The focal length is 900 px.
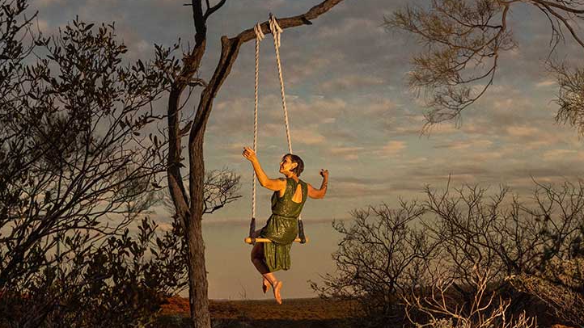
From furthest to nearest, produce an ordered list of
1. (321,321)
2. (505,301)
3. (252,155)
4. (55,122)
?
(321,321)
(505,301)
(252,155)
(55,122)

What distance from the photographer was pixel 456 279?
16291 millimetres

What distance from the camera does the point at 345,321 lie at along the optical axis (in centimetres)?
1987

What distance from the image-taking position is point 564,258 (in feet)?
43.5

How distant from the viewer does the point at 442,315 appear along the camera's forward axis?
1756cm

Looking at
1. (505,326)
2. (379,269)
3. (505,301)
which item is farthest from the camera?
(379,269)

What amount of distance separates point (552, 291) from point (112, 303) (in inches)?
354

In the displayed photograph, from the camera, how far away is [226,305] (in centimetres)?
3069

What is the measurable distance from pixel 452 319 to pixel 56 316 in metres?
7.21

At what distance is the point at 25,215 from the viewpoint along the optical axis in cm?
666

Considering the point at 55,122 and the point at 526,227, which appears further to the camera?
the point at 526,227

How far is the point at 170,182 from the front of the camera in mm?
10117

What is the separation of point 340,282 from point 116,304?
457 inches

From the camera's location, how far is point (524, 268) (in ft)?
50.8

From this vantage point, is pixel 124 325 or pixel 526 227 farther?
pixel 526 227

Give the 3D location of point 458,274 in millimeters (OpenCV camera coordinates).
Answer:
(2887, 1924, 15437)

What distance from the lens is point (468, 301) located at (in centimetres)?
1507

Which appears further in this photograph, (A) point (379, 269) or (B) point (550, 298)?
(A) point (379, 269)

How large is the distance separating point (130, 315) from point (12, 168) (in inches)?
54.7

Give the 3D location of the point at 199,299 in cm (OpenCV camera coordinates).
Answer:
(-105, 156, 1056)

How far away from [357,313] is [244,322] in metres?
4.67

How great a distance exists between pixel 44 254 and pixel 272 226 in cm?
390

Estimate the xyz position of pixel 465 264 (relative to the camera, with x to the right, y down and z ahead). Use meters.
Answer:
(3.13, 1.82, 16.01)
